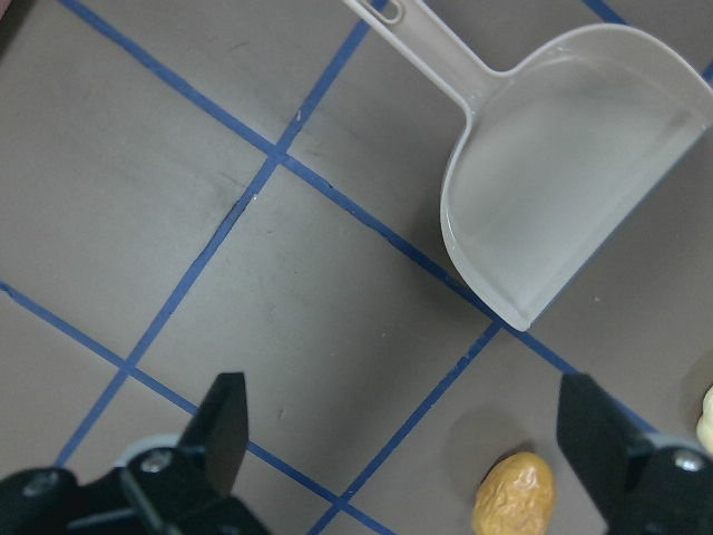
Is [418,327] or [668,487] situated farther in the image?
[418,327]

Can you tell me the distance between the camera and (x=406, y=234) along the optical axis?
0.440 m

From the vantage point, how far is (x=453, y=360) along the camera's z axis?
460 mm

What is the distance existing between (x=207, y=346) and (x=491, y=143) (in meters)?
0.300

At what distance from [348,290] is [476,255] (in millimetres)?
115

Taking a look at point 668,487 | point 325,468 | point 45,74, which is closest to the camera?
point 668,487

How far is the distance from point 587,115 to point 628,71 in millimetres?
45

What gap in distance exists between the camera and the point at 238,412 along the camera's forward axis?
13.5 cm

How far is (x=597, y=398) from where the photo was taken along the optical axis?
0.411 feet

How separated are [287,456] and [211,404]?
37.8 centimetres

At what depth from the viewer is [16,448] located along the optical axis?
466mm

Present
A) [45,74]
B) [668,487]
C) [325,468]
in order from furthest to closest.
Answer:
1. [325,468]
2. [45,74]
3. [668,487]

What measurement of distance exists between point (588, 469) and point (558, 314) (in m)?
0.353

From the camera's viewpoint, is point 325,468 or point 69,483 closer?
point 69,483

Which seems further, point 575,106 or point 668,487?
point 575,106

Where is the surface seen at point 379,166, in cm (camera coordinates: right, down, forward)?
(1.5, -8.3, 43.1)

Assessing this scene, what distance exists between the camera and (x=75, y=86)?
0.414 metres

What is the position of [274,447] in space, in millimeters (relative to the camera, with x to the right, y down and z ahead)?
(-80, 166, 472)

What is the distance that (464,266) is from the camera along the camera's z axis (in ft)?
1.441

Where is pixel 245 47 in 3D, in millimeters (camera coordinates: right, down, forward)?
(-93, -175, 413)

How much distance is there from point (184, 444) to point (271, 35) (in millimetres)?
378

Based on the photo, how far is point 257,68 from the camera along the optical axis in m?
0.416

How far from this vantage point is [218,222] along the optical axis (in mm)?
436
